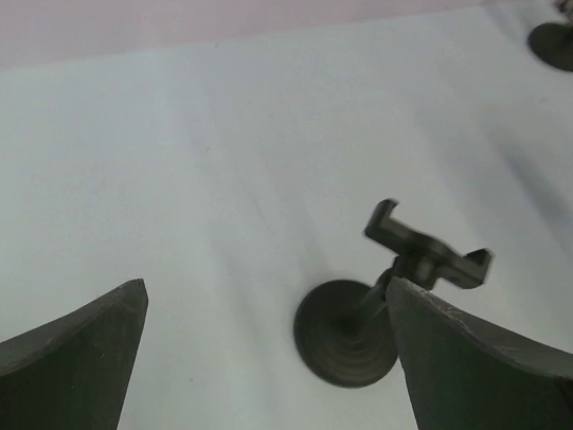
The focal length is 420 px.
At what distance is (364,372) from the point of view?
1.328 ft

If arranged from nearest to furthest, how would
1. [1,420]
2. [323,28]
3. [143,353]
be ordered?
[1,420] → [143,353] → [323,28]

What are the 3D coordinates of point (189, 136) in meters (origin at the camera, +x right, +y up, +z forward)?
(-0.128, 0.103, 0.543)

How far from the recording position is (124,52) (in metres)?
0.607

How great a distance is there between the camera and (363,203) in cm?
52.1

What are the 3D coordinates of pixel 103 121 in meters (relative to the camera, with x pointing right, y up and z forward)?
(-0.241, 0.123, 0.539)

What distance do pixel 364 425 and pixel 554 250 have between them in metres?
0.326

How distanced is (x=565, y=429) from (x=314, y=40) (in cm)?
68.3

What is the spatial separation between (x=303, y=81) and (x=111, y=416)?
572 mm

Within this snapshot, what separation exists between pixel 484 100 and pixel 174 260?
517 millimetres

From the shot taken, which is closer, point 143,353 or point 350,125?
point 143,353

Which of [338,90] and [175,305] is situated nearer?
[175,305]

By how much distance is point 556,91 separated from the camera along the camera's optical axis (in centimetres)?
67.1

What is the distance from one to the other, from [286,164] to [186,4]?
27.4 centimetres

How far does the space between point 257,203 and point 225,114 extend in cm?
14.9

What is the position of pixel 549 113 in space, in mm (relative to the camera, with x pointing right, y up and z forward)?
(398, 153, 643)

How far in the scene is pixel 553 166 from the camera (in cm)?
58.8

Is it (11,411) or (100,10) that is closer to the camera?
(11,411)

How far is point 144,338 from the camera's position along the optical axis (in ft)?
1.332

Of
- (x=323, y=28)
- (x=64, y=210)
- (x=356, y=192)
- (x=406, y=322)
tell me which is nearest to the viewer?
(x=406, y=322)

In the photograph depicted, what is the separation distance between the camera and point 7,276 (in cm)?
42.0

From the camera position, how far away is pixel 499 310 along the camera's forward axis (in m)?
0.467

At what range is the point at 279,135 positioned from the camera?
22.15 inches
